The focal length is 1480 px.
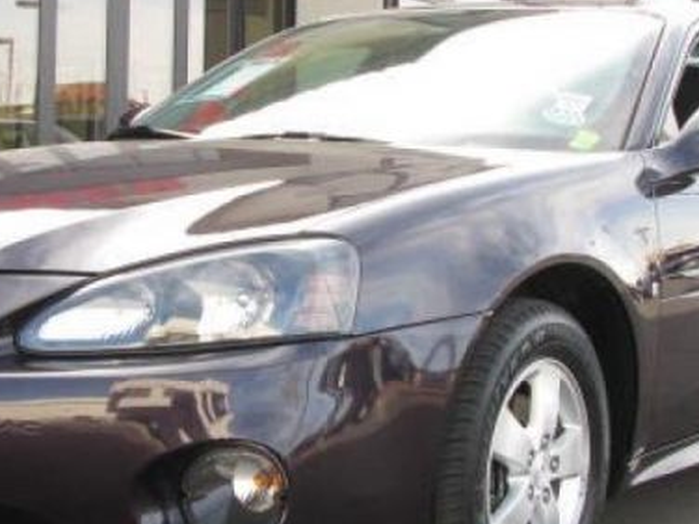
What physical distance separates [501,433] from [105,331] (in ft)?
3.09

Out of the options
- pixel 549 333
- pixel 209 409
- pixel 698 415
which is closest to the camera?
pixel 209 409

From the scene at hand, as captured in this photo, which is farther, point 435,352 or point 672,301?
point 672,301

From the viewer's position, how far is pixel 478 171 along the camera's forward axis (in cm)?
341

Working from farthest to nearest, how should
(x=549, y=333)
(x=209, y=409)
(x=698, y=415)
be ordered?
1. (x=698, y=415)
2. (x=549, y=333)
3. (x=209, y=409)

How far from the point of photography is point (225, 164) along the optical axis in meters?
3.55

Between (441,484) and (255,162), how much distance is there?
3.13ft

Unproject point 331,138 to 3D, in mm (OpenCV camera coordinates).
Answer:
(-47, -332, 3971)

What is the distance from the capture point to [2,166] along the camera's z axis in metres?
3.65

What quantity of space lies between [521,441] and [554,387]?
0.18 meters

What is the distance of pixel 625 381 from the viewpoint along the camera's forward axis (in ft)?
12.2

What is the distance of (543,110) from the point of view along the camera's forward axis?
3.95 metres

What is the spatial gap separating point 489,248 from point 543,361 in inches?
13.0

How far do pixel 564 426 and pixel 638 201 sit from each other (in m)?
0.62

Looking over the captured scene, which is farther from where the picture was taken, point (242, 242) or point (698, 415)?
point (698, 415)

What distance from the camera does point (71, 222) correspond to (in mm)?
3026

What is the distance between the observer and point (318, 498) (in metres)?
2.87

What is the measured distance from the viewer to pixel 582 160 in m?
3.66

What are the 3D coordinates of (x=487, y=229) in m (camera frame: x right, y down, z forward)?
(0.30, -0.07, 3.24)

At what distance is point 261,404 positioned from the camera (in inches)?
111

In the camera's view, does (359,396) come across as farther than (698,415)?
No

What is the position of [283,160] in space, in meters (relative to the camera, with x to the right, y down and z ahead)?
(-0.16, -0.25, 3.59)

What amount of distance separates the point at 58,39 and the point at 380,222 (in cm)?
1036
